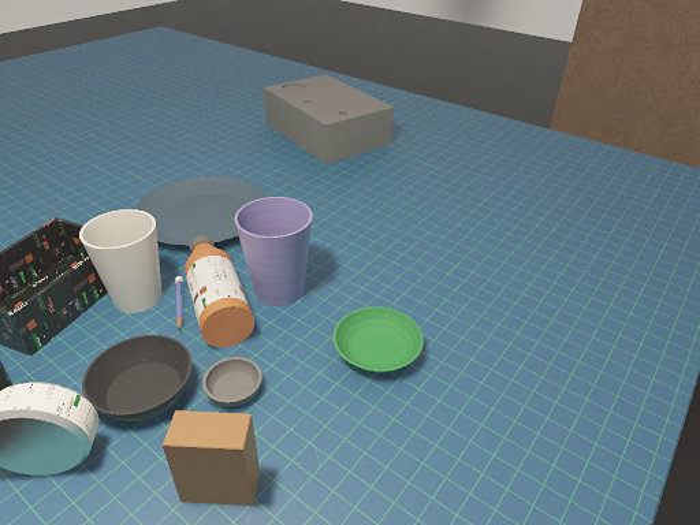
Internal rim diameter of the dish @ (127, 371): 94 millimetres
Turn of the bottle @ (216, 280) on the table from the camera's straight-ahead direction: 23°
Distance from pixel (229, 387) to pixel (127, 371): 108 millimetres
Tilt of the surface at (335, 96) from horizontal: 0°
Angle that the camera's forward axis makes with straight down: 53°
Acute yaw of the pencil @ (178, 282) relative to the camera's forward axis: 15°
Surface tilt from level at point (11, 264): 90°
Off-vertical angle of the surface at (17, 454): 0°
